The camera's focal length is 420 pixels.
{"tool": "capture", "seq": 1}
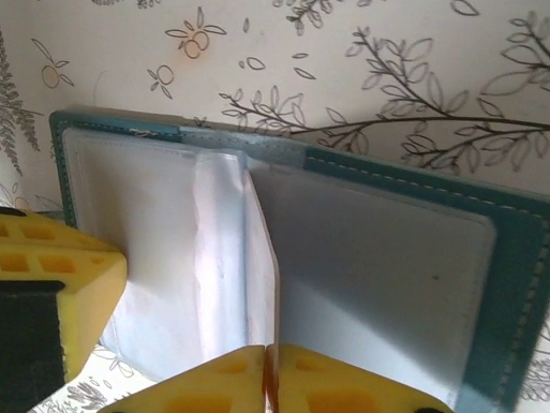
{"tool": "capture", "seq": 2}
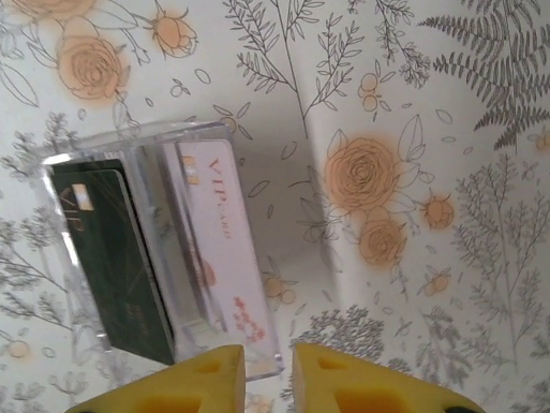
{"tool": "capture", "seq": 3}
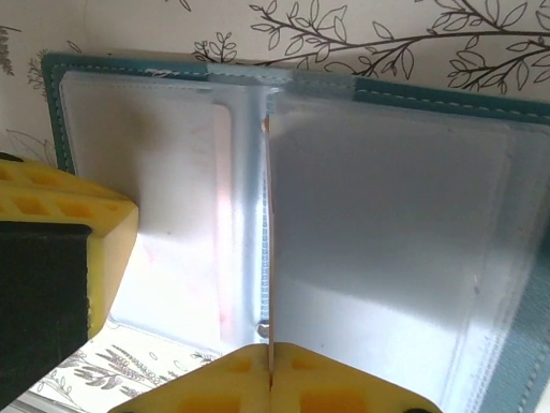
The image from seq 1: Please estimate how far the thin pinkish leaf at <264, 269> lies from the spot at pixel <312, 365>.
about 0.039 meters
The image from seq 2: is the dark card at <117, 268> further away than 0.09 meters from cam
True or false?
true
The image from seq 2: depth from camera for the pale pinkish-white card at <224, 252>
about 0.162 meters
